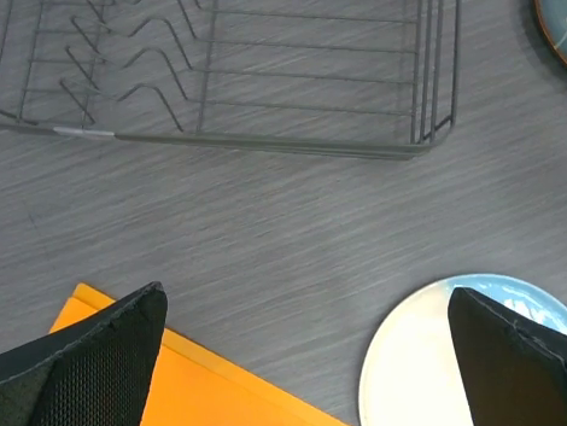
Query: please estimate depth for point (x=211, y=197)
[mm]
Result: 446 mm
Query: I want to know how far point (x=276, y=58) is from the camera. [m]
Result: 0.464 m
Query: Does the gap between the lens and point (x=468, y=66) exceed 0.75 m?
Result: No
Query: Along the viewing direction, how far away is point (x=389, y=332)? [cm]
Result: 39.8 cm
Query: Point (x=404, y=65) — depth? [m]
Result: 0.447 m
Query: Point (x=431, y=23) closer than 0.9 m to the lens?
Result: Yes
